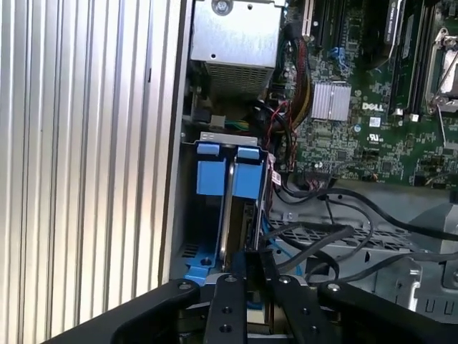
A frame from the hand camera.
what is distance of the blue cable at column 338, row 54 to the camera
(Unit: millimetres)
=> 339
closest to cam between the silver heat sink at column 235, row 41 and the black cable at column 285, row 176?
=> silver heat sink
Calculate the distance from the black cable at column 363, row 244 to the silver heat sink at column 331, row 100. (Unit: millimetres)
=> 171
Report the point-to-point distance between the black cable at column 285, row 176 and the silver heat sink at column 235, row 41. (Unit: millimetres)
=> 198
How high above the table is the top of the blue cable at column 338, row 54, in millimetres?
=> 33
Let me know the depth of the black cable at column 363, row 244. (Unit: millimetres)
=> 282
